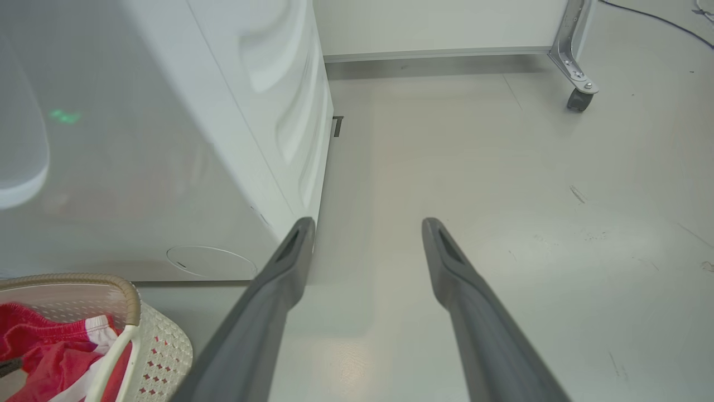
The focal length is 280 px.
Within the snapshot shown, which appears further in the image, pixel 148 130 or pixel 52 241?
pixel 52 241

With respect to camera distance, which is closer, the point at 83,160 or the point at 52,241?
the point at 83,160

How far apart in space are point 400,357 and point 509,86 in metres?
0.683

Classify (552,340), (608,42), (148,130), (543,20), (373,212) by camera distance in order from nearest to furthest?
1. (148,130)
2. (552,340)
3. (373,212)
4. (543,20)
5. (608,42)

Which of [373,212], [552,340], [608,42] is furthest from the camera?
[608,42]

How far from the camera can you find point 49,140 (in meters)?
0.186

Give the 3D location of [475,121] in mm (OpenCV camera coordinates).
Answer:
(269, -174, 616)

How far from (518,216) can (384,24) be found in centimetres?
52.3

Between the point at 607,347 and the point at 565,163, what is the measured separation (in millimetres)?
325

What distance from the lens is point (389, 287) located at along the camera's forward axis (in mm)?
395

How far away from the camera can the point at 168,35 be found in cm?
15.0

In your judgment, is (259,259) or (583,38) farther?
(583,38)

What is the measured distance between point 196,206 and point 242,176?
0.198 feet

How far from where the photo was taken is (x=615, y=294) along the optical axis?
35.6cm

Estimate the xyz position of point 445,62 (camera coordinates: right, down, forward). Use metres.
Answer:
(0.264, -0.398, 0.798)

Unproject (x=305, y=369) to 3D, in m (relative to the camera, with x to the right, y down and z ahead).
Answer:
(-0.061, 0.212, 0.339)

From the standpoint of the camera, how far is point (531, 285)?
378 mm

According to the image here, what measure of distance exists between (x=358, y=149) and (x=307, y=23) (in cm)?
24.9

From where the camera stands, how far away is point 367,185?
0.526 meters

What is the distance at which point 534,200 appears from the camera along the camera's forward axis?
46.6 cm

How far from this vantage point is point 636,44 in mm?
771

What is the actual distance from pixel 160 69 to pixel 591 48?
1080 millimetres

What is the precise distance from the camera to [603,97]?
625 millimetres
